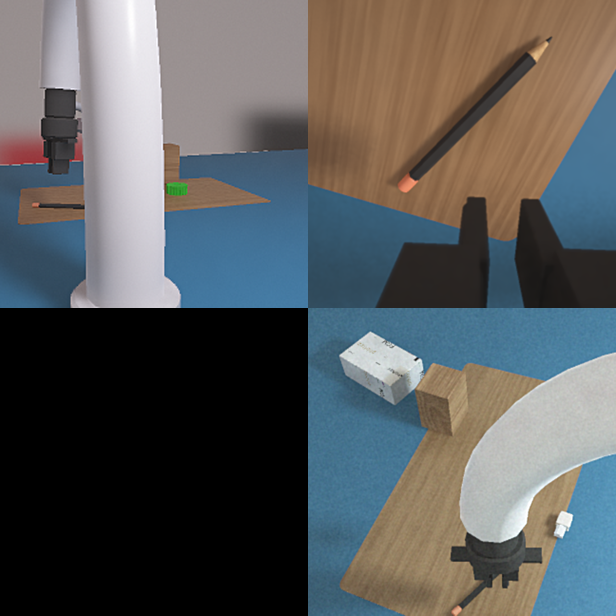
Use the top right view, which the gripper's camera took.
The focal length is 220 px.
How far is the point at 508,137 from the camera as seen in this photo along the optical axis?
13.0 cm

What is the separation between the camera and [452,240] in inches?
6.53

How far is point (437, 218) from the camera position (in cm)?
15.8

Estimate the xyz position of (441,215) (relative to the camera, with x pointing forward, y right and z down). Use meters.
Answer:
(0.156, -0.014, 0.044)

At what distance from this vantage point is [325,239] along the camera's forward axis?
17.1cm

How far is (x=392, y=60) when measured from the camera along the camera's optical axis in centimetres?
11.7

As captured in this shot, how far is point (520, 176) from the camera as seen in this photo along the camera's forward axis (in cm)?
14.1

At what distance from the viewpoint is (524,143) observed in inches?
5.17

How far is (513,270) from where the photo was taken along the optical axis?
0.578 feet

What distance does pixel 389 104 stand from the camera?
12.6 cm
